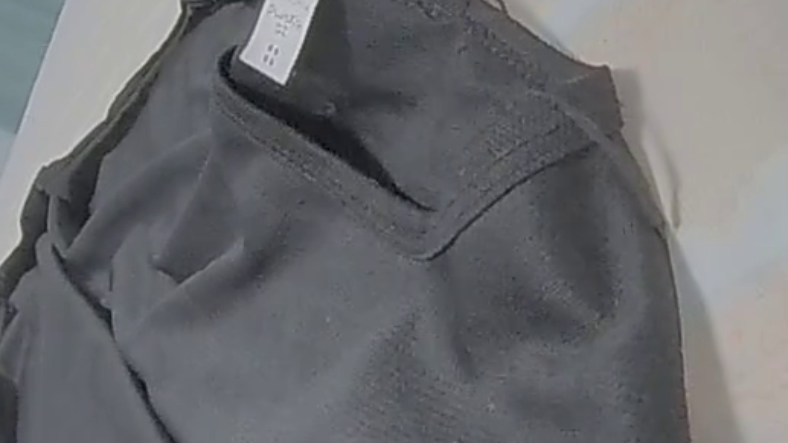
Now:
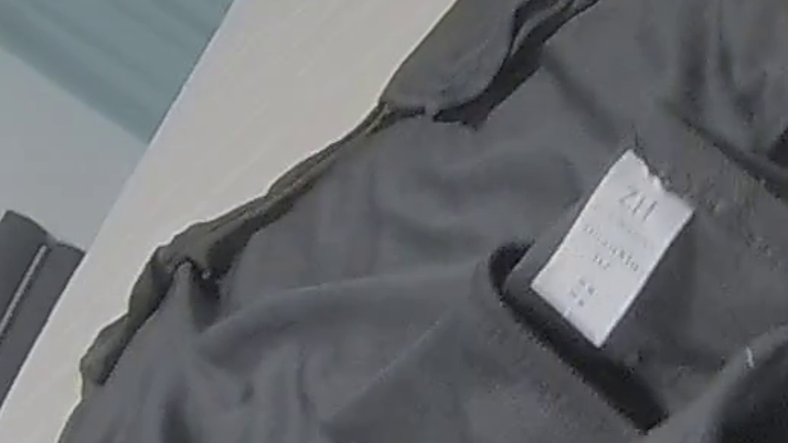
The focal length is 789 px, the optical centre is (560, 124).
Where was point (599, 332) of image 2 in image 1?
[282, 79]
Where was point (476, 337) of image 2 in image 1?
[223, 125]
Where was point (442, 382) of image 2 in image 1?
[224, 184]
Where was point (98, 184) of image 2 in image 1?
out of view
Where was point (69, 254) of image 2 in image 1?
out of view
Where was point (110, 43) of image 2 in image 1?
out of view
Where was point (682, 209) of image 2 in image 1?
out of view
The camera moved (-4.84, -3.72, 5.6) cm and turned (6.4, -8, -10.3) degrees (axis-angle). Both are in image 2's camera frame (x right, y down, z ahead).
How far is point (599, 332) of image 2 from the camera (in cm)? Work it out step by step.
Same point in image 1: (282, 79)
Lens distortion: too large to triangulate
Estimated depth ≈ 14.5 cm
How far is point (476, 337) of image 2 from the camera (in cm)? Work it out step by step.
Same point in image 1: (223, 125)
Lens distortion: too large to triangulate
Estimated depth ≈ 17.3 cm
